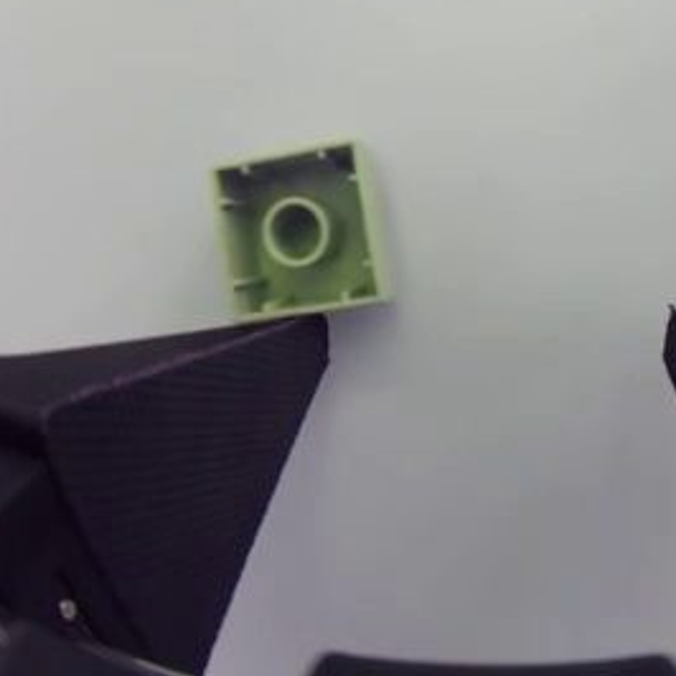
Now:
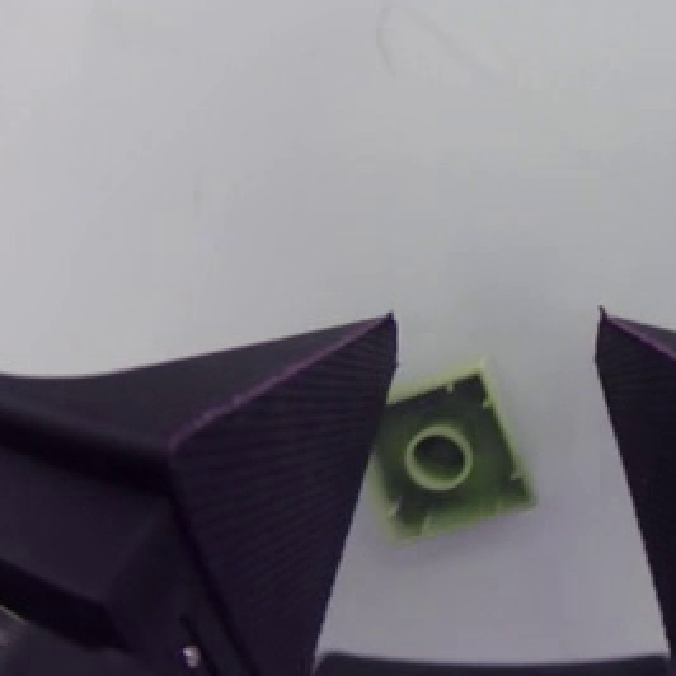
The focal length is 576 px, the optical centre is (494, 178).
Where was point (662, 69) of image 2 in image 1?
out of view
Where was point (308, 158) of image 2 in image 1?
out of view
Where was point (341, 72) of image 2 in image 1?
out of view
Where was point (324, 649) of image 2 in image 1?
hidden
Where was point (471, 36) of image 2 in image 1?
out of view
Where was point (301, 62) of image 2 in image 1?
out of view
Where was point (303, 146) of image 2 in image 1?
out of view
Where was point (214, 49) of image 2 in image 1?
out of view
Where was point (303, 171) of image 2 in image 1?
out of view
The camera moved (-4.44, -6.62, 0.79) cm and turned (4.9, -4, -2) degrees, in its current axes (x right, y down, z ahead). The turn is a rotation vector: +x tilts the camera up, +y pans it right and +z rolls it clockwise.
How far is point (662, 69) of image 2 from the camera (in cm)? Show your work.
Match in image 1: out of view, so can't triangulate
Depth ≈ 14.0 cm
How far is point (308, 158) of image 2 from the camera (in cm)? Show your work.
Match in image 1: out of view, so can't triangulate
Depth ≈ 13.7 cm
